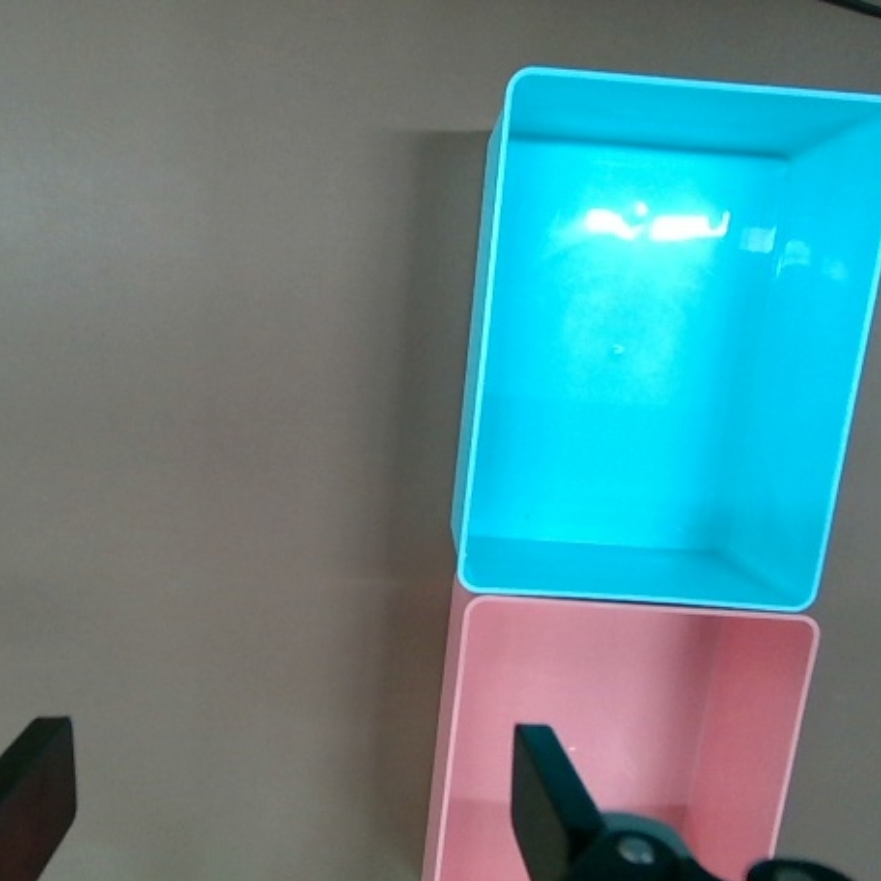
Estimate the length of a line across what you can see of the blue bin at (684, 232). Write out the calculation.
Physical span ≈ 32.1 cm
Edge pixels: (653, 601), (704, 82)
Span in the image = sqrt((704 - 653)^2 + (601 - 82)^2) = 521 px
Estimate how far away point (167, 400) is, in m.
0.562
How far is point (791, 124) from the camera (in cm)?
47.2
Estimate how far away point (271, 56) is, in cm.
51.9
